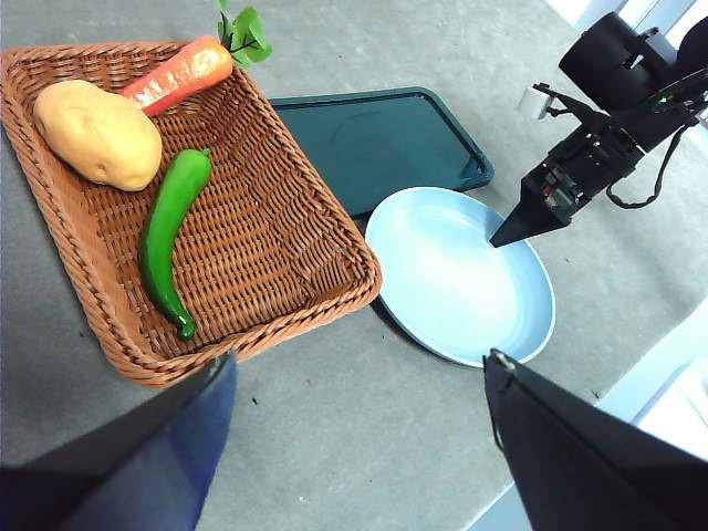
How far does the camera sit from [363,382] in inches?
15.60

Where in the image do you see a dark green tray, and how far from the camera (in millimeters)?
(376, 137), 567 millimeters

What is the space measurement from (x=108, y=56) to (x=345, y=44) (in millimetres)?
329

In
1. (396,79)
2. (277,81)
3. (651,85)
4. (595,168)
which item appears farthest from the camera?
(396,79)

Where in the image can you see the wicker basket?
(322,237)

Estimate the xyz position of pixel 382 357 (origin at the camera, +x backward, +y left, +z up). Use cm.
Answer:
(-41.5, -1.6, -7.6)

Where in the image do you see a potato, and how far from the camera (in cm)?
[97, 135], 35.1 cm

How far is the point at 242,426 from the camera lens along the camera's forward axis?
345 mm

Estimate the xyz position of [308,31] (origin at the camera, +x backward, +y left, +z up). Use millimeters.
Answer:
(-643, 69, 299)

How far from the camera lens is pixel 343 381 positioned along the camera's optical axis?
0.391 metres

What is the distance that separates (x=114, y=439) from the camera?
0.280 feet

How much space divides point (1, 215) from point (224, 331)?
0.592ft

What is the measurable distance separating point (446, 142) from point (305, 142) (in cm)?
18.6

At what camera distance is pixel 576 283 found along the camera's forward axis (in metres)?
0.559

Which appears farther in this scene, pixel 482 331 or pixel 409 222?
pixel 409 222

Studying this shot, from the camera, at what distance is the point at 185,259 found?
0.388 metres

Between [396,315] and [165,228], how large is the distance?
19.5 cm

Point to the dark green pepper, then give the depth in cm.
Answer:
(167, 237), 36.6 cm

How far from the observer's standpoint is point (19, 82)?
1.210ft

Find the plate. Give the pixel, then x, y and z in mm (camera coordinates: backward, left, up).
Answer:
(454,278), at (-491, -90, -12)

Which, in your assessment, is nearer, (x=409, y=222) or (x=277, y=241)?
(x=277, y=241)

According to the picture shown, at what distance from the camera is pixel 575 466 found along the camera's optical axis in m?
0.088
